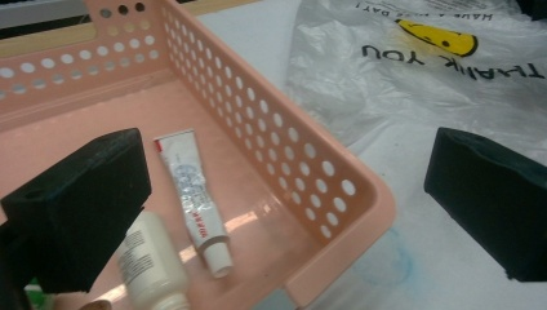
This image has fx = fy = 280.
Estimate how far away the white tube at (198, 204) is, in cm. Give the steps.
Real size ≈ 2.1 cm
Endpoints: (182, 210), (212, 200)
Size in the image = √((212 - 182)² + (210 - 200)²) = 32 px
Depth = focal length × real size / size in the image = 280 × 2.1 / 32 = 18.4 cm
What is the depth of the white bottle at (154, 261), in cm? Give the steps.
Real size ≈ 3.1 cm
Endpoints: (120, 267), (178, 258)
Size in the image = √((178 - 120)² + (267 - 258)²) = 59 px
Depth = focal length × real size / size in the image = 280 × 3.1 / 59 = 14.7 cm
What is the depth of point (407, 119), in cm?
28.4
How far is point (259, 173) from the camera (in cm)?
22.4
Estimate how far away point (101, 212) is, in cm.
6.4
